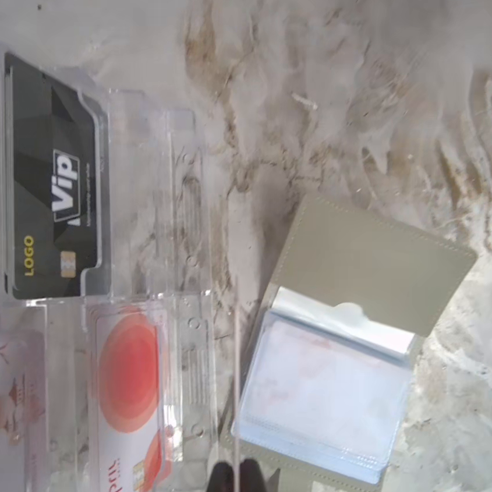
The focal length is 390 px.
Question: Moving the red circle located at <131, 355> horizontally to reach the black card located at <53, 200>: right or left?
Answer: left

Question: Using the black card located at <53, 200> as the origin, is the red circle located at <131, 355> up or down along the image's vertical axis?
Answer: down

